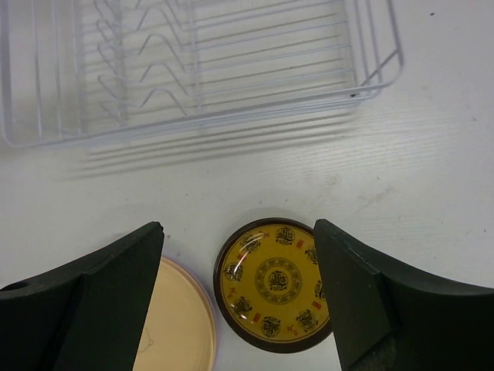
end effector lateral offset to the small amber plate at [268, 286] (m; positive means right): 0.029
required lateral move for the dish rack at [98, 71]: left
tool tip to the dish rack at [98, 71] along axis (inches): 12.9
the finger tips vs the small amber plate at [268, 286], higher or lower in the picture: higher
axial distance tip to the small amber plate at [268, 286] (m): 0.060
